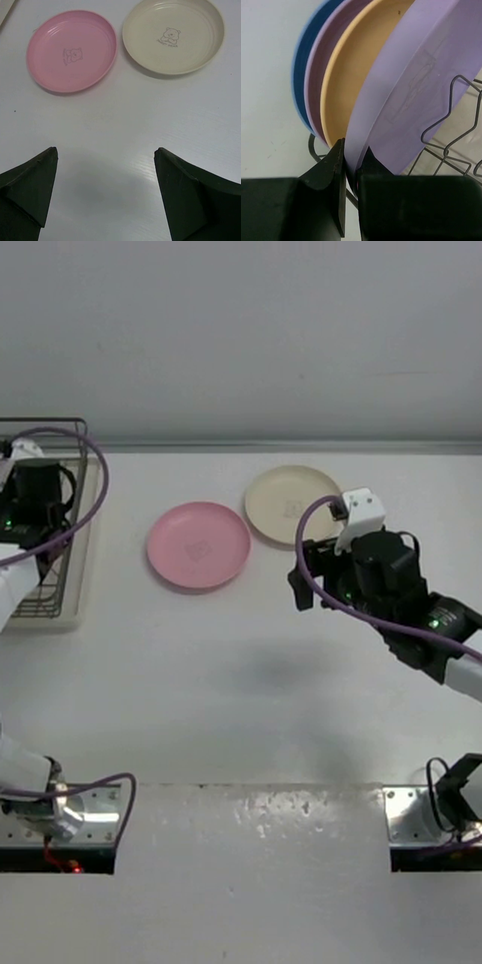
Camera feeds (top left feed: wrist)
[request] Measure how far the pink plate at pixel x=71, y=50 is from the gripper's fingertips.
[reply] Around 34.8 cm, I'd say.
